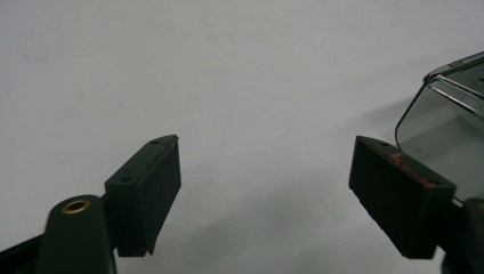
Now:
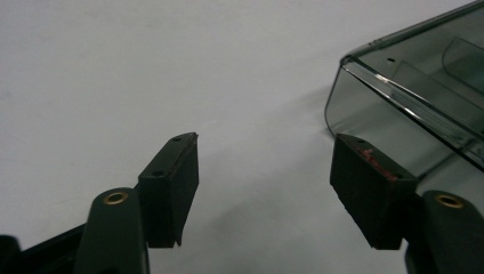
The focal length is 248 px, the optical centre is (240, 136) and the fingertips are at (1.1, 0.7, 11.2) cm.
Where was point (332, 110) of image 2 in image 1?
[405, 127]
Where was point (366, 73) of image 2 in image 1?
[458, 92]
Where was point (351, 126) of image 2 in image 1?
[423, 143]
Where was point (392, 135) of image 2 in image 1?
[469, 155]
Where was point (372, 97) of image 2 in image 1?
[461, 115]
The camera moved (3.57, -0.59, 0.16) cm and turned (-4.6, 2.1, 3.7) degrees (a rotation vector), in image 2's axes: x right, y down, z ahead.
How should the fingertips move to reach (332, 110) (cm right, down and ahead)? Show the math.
In image 1: (405, 127)
Lens distortion: small
Without the rotation = (405, 127) rotated by (4.6, -2.1, -3.7) degrees = (392, 97)
Parallax in x = 392 − 332 = 60 px
Pixels from centre = 392 − 240 = 152 px
Depth = (focal length × move right − pixels from centre × move ahead) / parallax = (248 × 3.57 − 152 × 0.16) / 60 = (885.36 − 24.32) / 60 = 861.04 / 60 = 14.4 cm
Right of the camera = (x − centre x) × depth / focal length = (332 − 240) × 14.4 / 248 = 5.3 cm
Down from the camera = (y − centre y) × depth / focal length = (110 − 136) × 14.4 / 248 = -1.5 cm
Offset = (right, down, depth) − fingertips = (5.3, -1.5, 14.4) − (1.1, 0.7, 11.2) = (4.2, -2.2, 3.2) cm
Between the fingers? no
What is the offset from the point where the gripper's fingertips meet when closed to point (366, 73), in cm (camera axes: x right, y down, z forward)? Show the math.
In image 1: (458, 92)
Lens distortion: small
Without the rotation = (458, 92) rotated by (4.6, -2.1, -3.7) degrees = (443, 59)
Parallax in x = 443 − 366 = 77 px
Pixels from centre = 443 − 240 = 203 px
Depth = (focal length × move right − pixels from centre × move ahead) / parallax = (248 × 3.57 − 203 × 0.16) / 77 = (885.36 − 32.48) / 77 = 852.88 / 77 = 11.1 cm
Right of the camera = (x − centre x) × depth / focal length = (366 − 240) × 11.1 / 248 = 5.6 cm
Down from the camera = (y − centre y) × depth / focal length = (73 − 136) × 11.1 / 248 = -2.8 cm
Offset = (right, down, depth) − fingertips = (5.6, -2.8, 11.1) − (1.1, 0.7, 11.2) = (4.5, -3.5, -0.1) cm
Between the fingers? no
